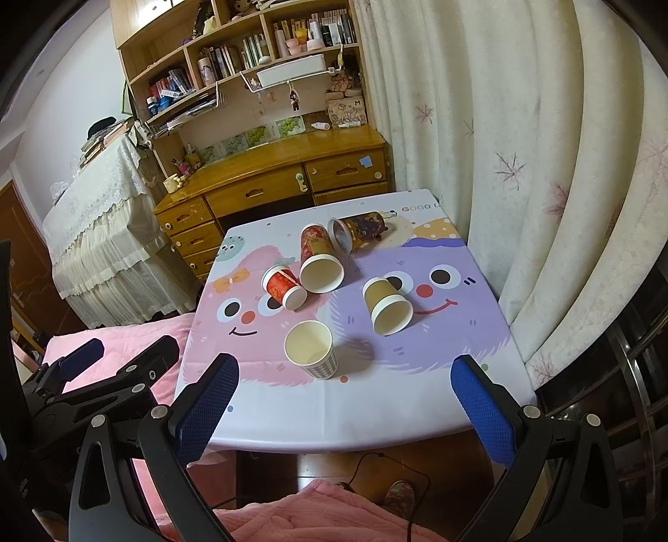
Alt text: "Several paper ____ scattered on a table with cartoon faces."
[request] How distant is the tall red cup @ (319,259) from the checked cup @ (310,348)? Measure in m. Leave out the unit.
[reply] 0.211
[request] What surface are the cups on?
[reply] A table with a cartoon-print cover
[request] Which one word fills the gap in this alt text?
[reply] cups
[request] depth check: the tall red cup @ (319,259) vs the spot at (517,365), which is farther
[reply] tall red cup @ (319,259)
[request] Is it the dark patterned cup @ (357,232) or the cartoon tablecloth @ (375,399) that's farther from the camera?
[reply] dark patterned cup
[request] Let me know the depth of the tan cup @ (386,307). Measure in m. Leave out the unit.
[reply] 0.527
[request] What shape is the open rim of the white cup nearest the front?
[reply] The rim is round.
